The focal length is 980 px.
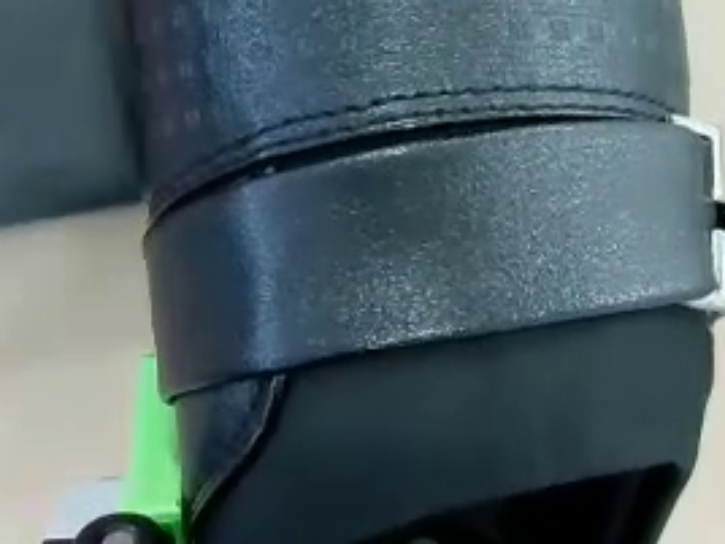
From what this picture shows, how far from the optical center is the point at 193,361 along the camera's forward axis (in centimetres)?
10.4

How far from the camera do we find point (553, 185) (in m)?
0.095

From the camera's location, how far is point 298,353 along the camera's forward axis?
96 mm

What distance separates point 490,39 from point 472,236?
0.064ft

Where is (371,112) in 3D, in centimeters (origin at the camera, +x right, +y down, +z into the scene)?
(0.1, -1.5, 9.4)

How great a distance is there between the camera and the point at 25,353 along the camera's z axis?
46.2cm

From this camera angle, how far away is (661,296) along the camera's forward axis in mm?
101

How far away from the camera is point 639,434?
10.1cm

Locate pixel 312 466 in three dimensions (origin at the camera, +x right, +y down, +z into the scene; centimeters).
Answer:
(-0.5, 2.0, 9.8)

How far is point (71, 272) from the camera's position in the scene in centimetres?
46.7

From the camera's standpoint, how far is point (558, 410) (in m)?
0.098

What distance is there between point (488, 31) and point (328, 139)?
19 millimetres

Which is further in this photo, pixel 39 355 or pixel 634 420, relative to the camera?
pixel 39 355

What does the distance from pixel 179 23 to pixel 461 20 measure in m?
0.030

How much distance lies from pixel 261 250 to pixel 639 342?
4.1cm

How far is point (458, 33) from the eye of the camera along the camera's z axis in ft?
0.307

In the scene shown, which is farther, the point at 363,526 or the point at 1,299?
the point at 1,299

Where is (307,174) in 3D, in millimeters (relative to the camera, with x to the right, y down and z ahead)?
(-5, -9, 95)

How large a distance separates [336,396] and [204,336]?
16 millimetres

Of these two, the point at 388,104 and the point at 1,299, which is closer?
the point at 388,104

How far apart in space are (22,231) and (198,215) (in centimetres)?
39.1
